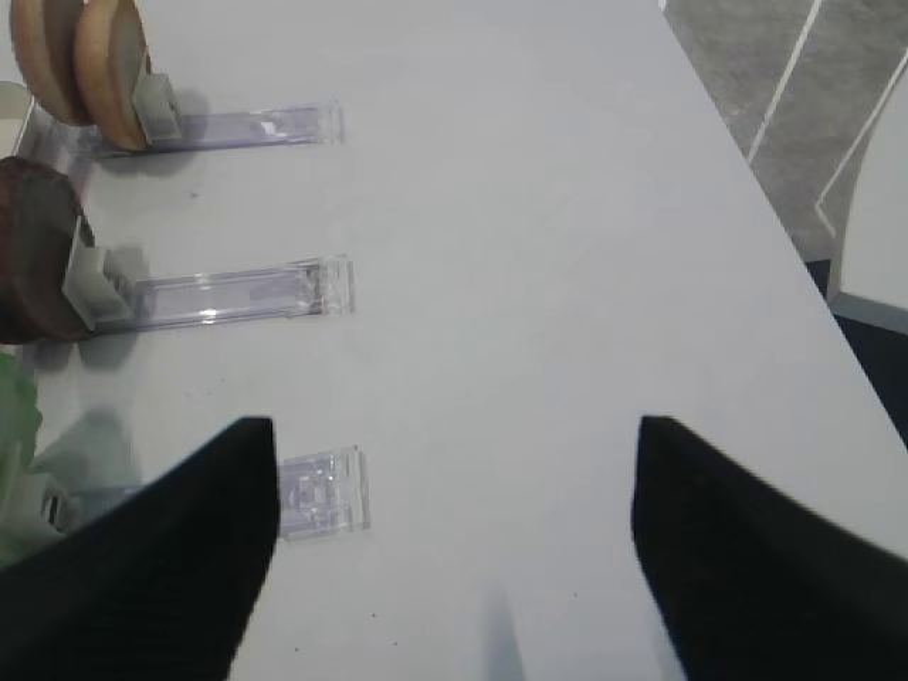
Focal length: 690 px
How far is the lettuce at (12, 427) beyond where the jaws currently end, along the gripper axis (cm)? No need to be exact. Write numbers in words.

Fifteen centimetres

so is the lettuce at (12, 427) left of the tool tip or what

Yes

